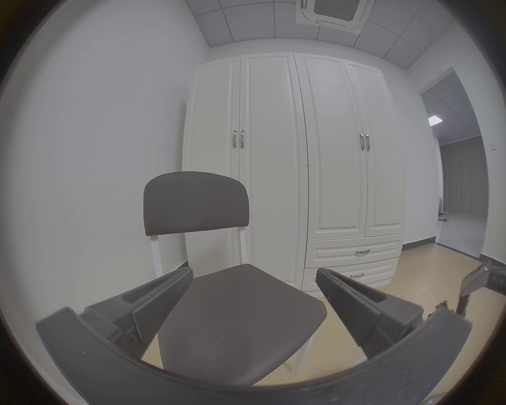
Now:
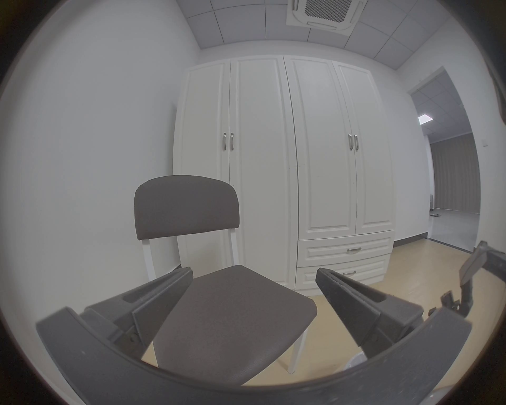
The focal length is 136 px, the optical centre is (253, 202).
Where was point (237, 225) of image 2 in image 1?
[247, 223]
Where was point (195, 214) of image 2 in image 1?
[204, 211]
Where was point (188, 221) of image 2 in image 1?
[197, 218]
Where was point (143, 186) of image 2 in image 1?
[152, 182]
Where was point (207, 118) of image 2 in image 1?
[217, 116]
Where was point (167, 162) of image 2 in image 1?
[176, 159]
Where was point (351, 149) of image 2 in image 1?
[362, 149]
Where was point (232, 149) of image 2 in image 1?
[242, 147]
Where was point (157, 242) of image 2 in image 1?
[165, 238]
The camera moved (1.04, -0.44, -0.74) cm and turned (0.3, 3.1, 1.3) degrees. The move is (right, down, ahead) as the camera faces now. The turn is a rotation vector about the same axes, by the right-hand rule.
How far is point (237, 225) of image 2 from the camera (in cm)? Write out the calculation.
Same point in image 1: (247, 223)
Lens distortion: small
With the camera's turn undone = (247, 223) rotated by (-0.3, -3.1, -1.3) degrees = (240, 224)
Parallax in x = 240 - 237 = 3 px, too small to triangulate
Estimated depth ≈ 56.5 cm
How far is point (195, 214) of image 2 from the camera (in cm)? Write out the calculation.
Same point in image 1: (204, 211)
Lens distortion: small
With the camera's turn undone = (204, 211) rotated by (-0.3, -3.1, -1.3) degrees = (196, 213)
Parallax in x = 196 - 195 = 1 px, too small to triangulate
Estimated depth ≈ 44.8 cm
